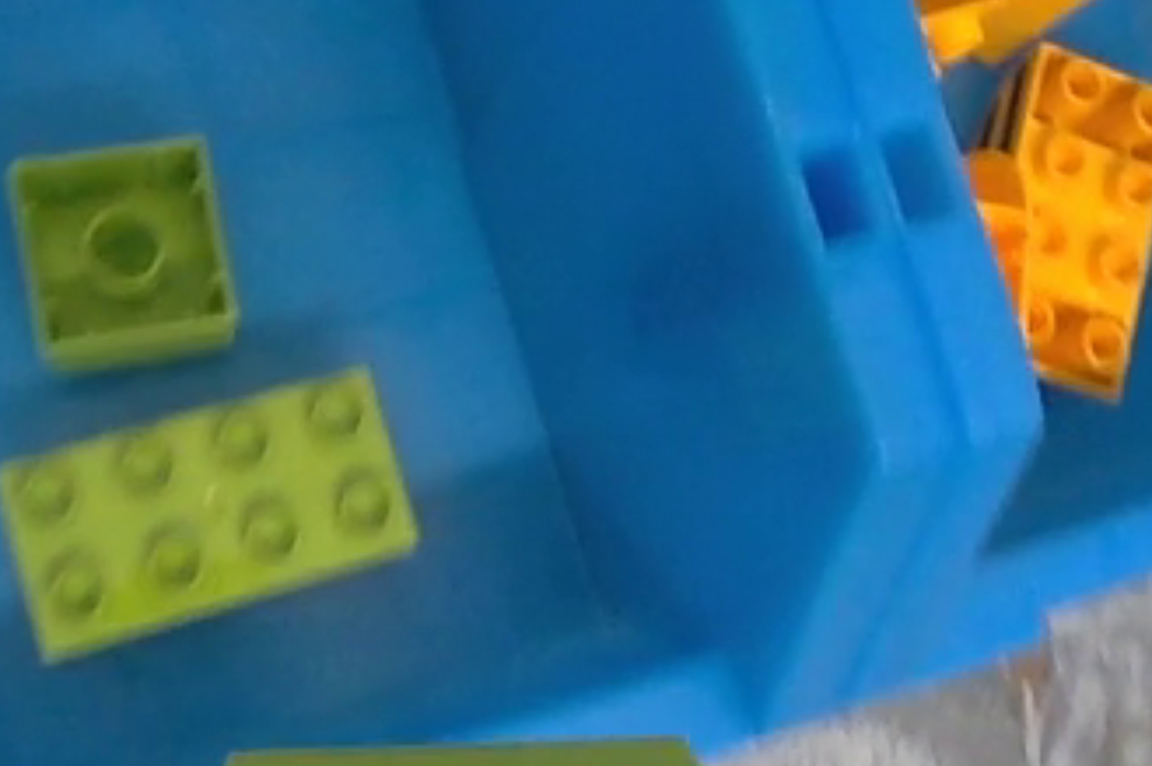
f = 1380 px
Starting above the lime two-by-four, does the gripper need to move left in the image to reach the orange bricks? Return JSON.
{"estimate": "no"}
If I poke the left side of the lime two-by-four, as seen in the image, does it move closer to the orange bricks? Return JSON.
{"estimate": "yes"}
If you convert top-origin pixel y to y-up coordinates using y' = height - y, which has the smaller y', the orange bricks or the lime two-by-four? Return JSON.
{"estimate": "the lime two-by-four"}
